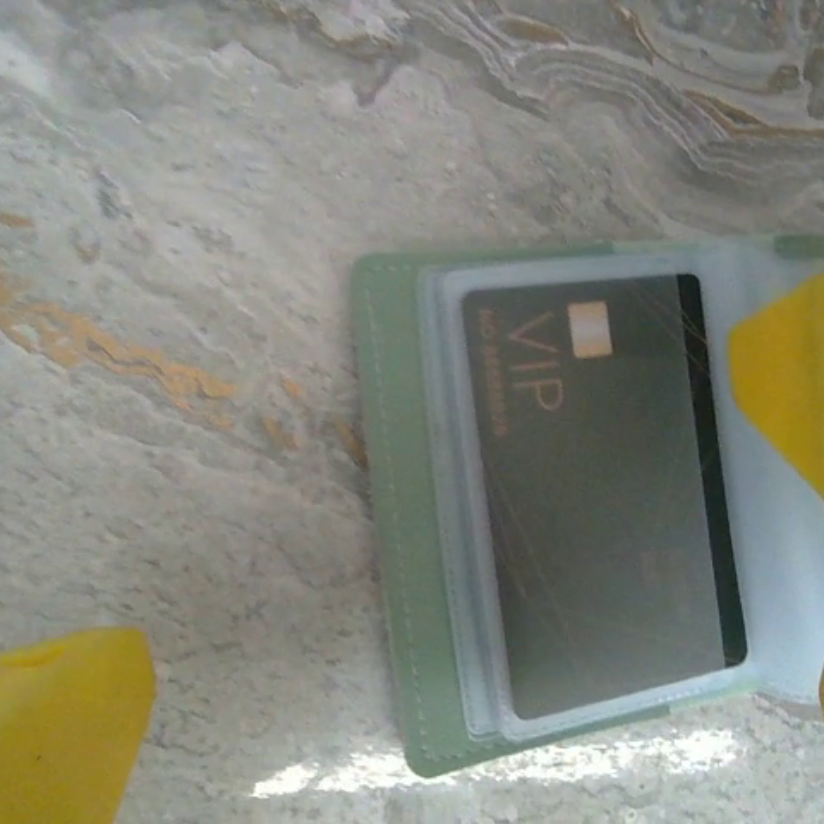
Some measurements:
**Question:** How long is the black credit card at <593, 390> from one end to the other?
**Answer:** 0.085 m

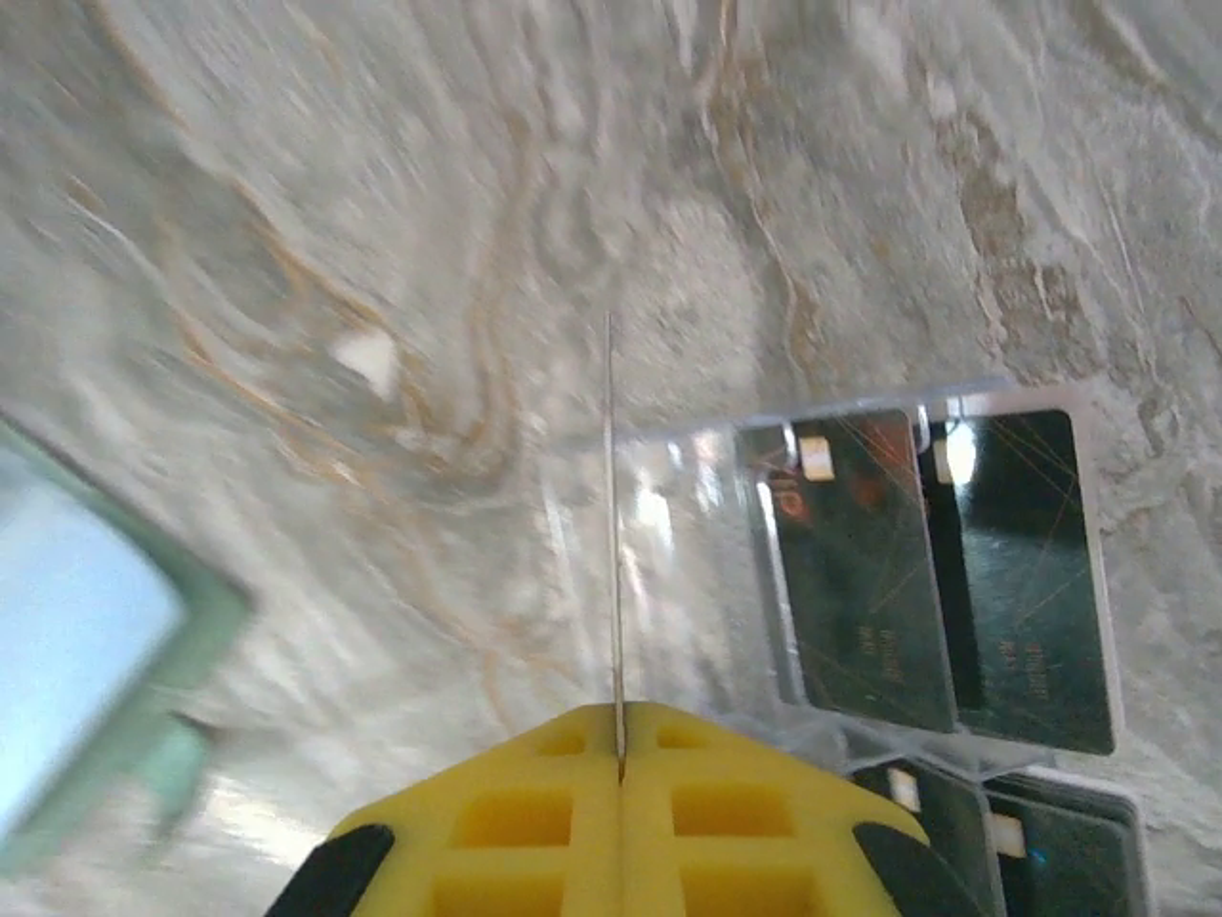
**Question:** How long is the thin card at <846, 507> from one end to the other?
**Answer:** 0.084 m

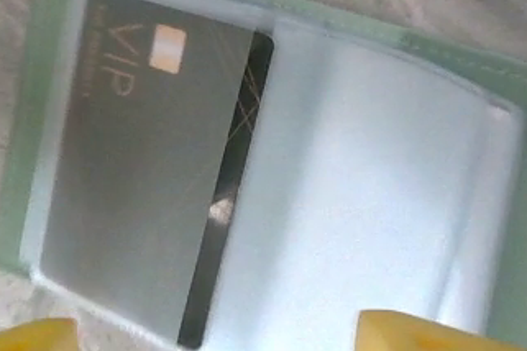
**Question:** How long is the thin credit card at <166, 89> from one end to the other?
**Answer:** 0.086 m

